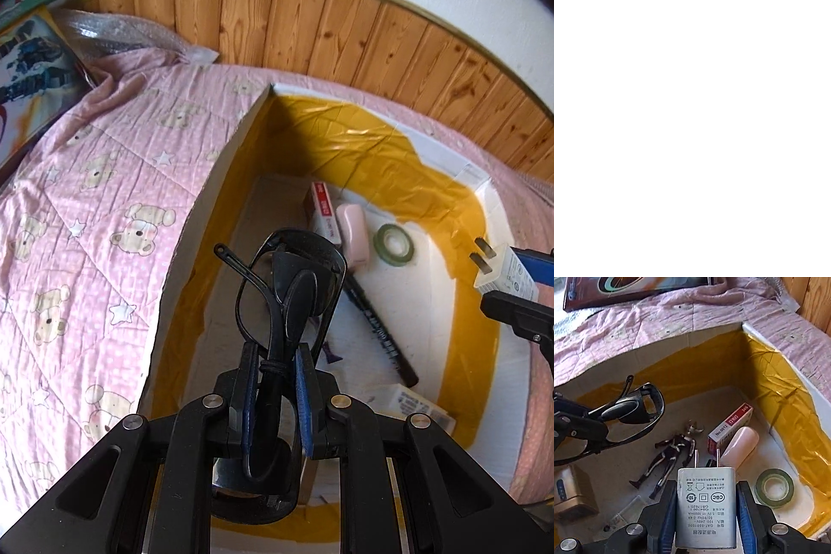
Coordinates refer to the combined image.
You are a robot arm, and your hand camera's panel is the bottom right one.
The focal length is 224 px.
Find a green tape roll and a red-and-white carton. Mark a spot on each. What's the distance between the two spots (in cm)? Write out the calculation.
Green tape roll: at (774, 484), depth ~ 25.4 cm
Red-and-white carton: at (730, 424), depth ~ 26.1 cm
Gap in the image plane ~ 8.9 cm
Depth gap = 26.1 - 25.4 = 0.7 cm
Straight-line distance = sqrt(gap in the image plane**2 + depth gap**2) = sqrt(8.9**2 + 0.7**2) = 8.9 cm
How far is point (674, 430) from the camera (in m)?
0.296
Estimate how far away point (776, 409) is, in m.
0.256
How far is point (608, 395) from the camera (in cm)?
24.0
